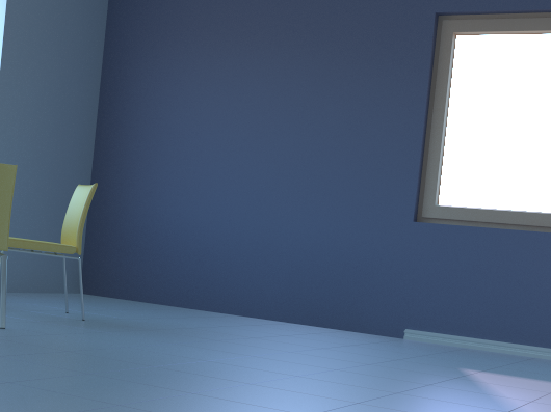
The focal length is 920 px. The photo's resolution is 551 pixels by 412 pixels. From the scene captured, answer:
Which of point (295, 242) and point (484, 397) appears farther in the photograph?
point (295, 242)

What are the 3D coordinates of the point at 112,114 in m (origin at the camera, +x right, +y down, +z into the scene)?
(-1.17, -0.65, 6.70)

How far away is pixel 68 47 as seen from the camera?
646 centimetres

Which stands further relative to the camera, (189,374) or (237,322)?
(237,322)

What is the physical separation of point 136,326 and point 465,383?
177 centimetres

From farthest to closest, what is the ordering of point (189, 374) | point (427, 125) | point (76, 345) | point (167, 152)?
point (167, 152), point (427, 125), point (76, 345), point (189, 374)

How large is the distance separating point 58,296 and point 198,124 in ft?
4.92

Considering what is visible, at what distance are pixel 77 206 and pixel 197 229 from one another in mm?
1526

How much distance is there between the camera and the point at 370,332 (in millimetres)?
5627

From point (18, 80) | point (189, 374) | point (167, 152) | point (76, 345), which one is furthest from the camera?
point (167, 152)

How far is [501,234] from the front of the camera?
5.31m

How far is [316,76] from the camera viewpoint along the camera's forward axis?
5964 mm

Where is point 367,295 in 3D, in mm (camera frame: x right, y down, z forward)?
(568, 552, 5660)

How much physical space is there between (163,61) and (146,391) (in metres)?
4.19

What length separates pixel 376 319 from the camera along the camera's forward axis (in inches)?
221

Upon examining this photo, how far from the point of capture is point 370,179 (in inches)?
225

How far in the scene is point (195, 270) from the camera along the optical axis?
6.25 metres

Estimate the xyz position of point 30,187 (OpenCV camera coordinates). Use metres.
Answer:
(-1.63, -0.12, 6.20)

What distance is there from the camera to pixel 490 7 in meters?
5.47

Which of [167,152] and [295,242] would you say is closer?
[295,242]

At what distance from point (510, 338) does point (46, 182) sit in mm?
3246

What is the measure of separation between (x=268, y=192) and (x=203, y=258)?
2.16ft

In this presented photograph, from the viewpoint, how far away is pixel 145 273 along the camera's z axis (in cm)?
645
